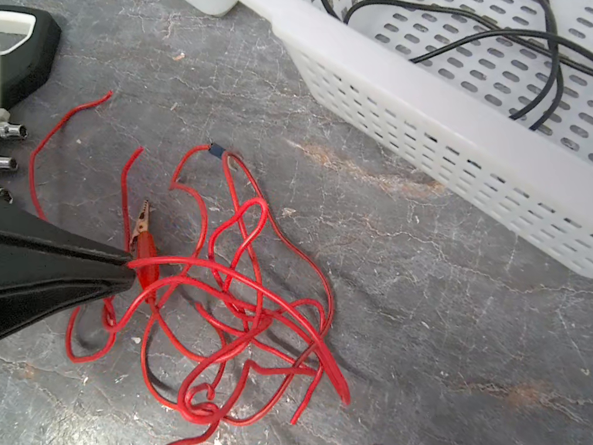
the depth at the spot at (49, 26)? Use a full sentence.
The distance between the camera and the spot at (49, 26) comes out to 29.7cm.
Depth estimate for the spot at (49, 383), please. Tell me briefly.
The depth at the spot at (49, 383) is 21.4cm.
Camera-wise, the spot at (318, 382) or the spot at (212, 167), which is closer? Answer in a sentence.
For the spot at (318, 382) versus the spot at (212, 167), closer to the camera is the spot at (318, 382).
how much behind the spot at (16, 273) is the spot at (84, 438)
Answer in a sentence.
The spot at (84, 438) is more remote from the camera than the spot at (16, 273) by 6.0cm.
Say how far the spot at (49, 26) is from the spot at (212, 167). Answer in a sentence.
The direct distance between the spot at (49, 26) and the spot at (212, 167) works out to 17.2cm.
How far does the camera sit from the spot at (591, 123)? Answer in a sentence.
The estimated depth of the spot at (591, 123) from the camera is 23.7cm.
